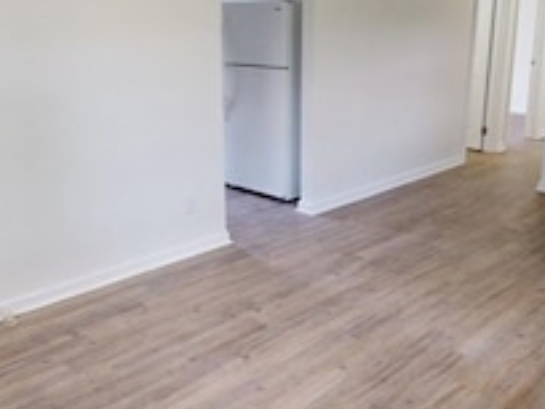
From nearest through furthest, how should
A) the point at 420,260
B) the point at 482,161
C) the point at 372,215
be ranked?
the point at 420,260 < the point at 372,215 < the point at 482,161

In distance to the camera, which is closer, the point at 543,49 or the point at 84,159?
the point at 84,159

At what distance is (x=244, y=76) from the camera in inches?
197

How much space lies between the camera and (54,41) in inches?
120

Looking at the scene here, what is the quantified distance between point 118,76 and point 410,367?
2062 millimetres

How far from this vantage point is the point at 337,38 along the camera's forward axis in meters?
4.59

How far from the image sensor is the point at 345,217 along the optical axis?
15.5 feet

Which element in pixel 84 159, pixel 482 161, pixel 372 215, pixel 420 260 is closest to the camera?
pixel 84 159

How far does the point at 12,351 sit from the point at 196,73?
1.82 m

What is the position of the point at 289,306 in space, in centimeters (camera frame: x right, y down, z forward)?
(9, 52, 332)

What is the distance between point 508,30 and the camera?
21.8 feet

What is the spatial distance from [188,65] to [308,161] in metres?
1.37

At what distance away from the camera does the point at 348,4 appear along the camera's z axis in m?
4.59

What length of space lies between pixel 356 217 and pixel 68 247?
2186 millimetres

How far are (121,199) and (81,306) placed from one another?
0.63 m

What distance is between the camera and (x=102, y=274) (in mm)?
3540

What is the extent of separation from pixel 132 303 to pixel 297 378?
3.57 ft

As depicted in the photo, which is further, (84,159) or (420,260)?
(420,260)

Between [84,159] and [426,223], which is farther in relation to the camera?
[426,223]

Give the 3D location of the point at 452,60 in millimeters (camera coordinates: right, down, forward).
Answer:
(1670, -1356, 5843)

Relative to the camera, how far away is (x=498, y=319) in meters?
3.18

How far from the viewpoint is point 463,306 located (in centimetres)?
332

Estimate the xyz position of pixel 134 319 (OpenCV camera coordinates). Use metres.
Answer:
(-0.69, 0.56, 3.16)
